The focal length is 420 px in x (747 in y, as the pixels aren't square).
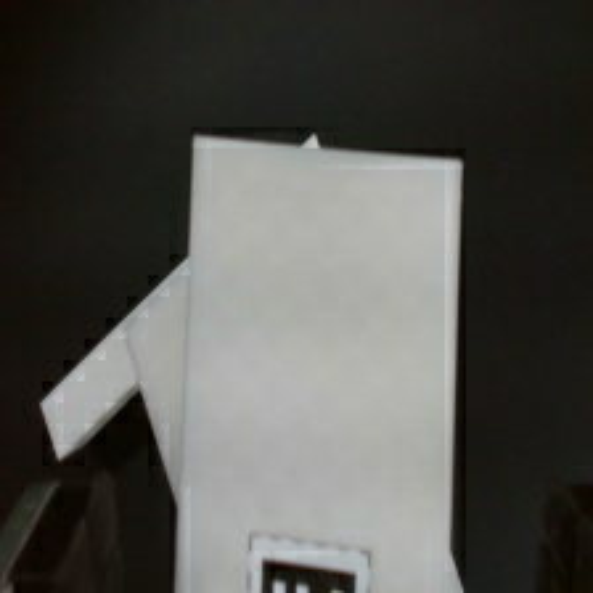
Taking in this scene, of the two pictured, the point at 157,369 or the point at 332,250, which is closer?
the point at 332,250

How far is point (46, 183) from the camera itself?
0.840 feet

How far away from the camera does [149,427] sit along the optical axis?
0.26 m

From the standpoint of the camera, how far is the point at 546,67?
0.26 m

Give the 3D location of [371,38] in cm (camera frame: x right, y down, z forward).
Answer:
(4.4, -8.9, 26.1)

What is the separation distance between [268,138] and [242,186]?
175 millimetres

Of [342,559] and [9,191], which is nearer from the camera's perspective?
[342,559]

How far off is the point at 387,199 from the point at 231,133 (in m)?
0.19

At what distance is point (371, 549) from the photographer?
3.50 inches

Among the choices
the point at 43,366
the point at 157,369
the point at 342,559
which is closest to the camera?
the point at 342,559

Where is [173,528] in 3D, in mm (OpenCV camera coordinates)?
(-77, 80, 254)

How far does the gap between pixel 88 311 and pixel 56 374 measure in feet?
0.09

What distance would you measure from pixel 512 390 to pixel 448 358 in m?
0.20

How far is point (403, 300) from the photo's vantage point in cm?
8.9

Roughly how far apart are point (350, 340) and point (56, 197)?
0.23 meters

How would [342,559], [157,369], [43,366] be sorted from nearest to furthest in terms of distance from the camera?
[342,559], [157,369], [43,366]

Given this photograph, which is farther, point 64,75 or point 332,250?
point 64,75

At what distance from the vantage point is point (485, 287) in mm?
261

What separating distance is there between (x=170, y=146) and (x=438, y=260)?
206 millimetres

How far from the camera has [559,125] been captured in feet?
0.86

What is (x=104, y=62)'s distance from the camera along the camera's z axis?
0.26m

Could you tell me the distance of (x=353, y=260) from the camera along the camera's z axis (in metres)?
0.09

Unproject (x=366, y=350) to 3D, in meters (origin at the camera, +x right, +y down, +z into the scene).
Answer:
(0.014, 0.007, 0.089)
